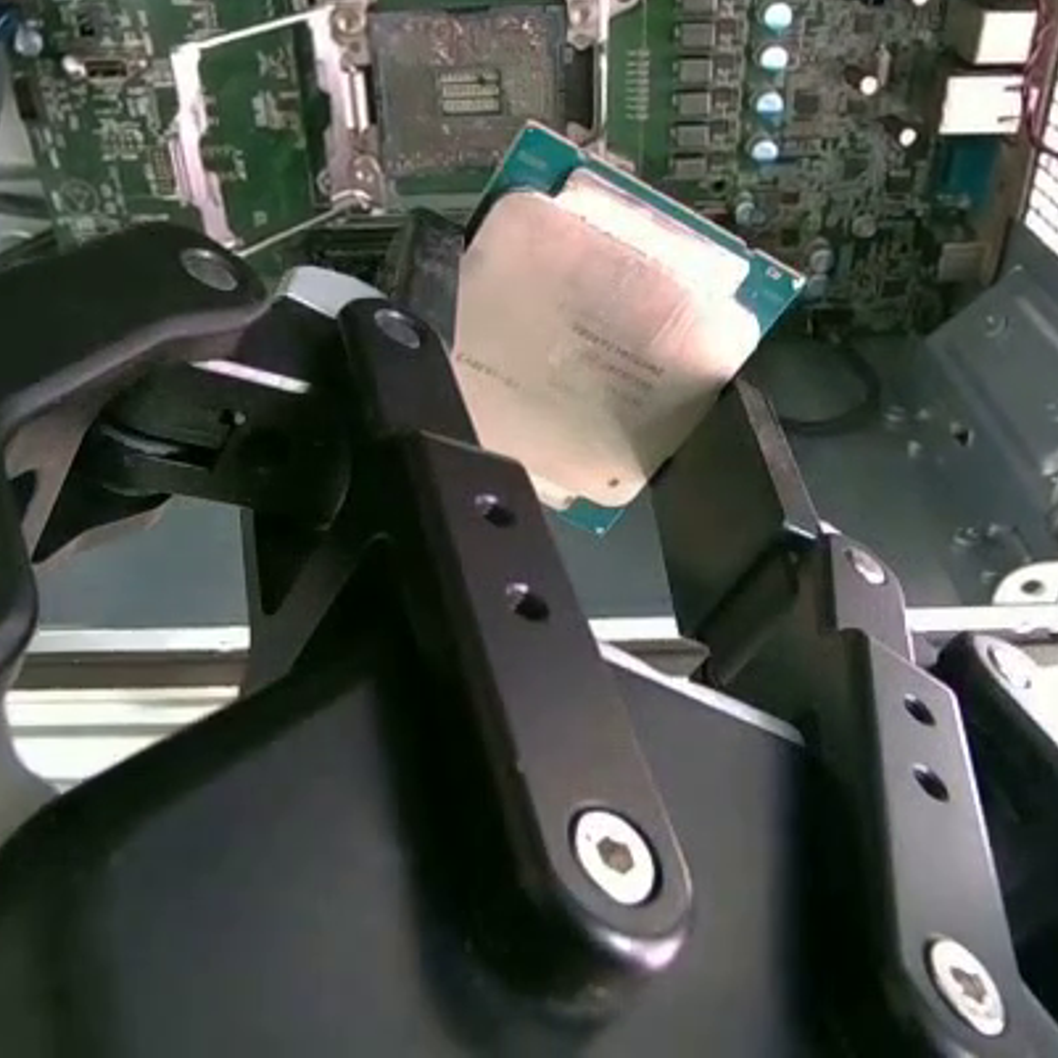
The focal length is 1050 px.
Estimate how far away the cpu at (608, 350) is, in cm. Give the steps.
Real size ~ 4.2 cm
Edges: (460, 263), (706, 407)
Apparent size = sqrt((706 - 460)**2 + (407 - 263)**2) = 285 px
Distance from the camera = focal length * real size / apparent size = 1050 * 4.2 / 285 = 15.5 cm
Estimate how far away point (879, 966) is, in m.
0.066
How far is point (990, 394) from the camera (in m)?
0.284
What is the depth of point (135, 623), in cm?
24.9
